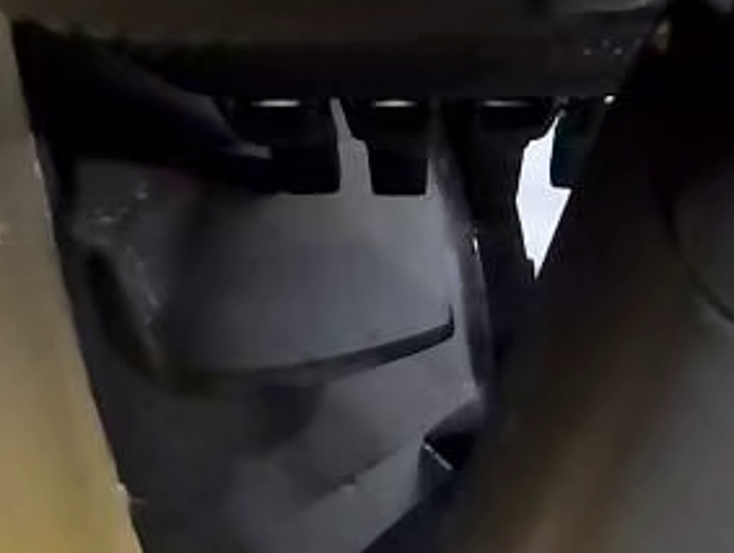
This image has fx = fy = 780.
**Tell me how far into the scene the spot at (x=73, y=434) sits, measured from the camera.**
0.093m

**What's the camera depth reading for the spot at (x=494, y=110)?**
0.111m

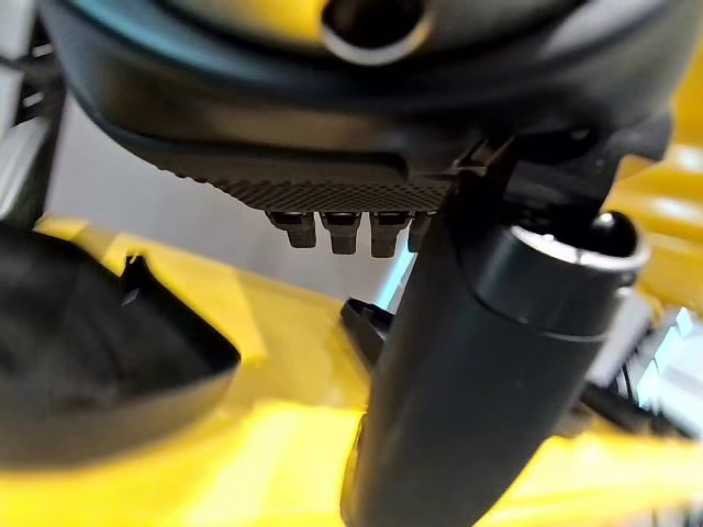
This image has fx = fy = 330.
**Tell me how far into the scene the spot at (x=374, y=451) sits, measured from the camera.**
0.077m

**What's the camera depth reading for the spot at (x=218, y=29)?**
0.039m

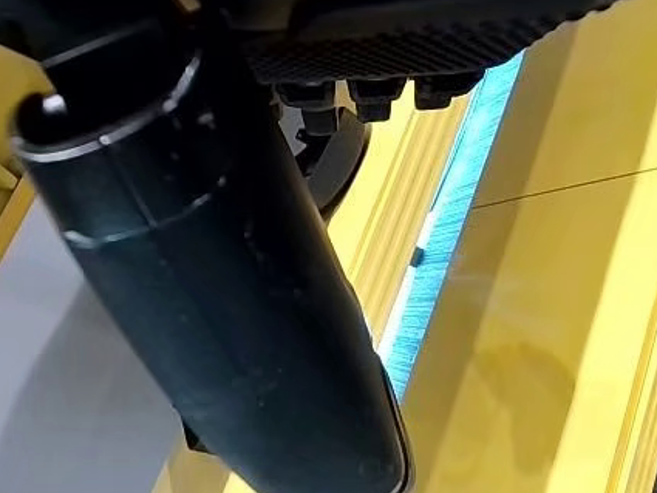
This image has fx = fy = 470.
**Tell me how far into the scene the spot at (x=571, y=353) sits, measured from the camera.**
0.520m

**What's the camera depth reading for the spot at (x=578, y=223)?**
0.599m

